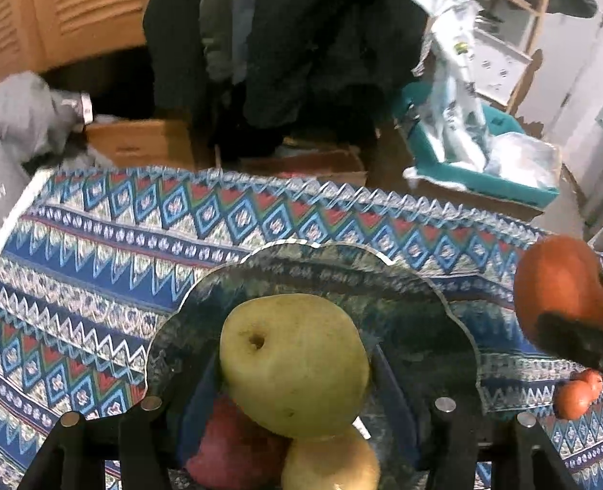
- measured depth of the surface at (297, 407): 3 in
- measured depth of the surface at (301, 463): 5 in
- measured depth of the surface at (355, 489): 5 in
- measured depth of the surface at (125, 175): 11 in
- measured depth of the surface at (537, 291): 4 in
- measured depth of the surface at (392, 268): 9 in
